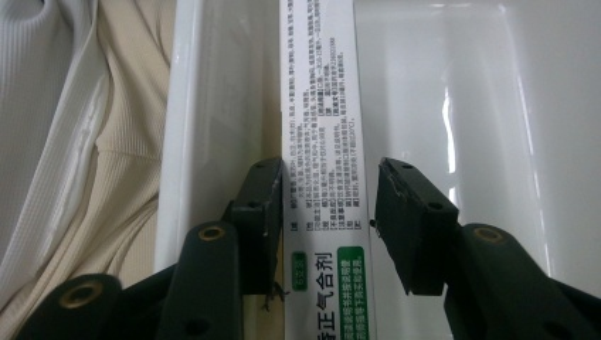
For this image, determine the depth of the white box at [322, 106]. (Use unknown if it's out of view.) 10.2 cm
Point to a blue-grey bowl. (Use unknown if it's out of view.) unknown
How much is the distance from pixel [98, 230] to pixel [85, 51]? 13.3 cm
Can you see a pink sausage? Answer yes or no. no
Give me the range from the camera to pixel [125, 207]. 22.7 cm
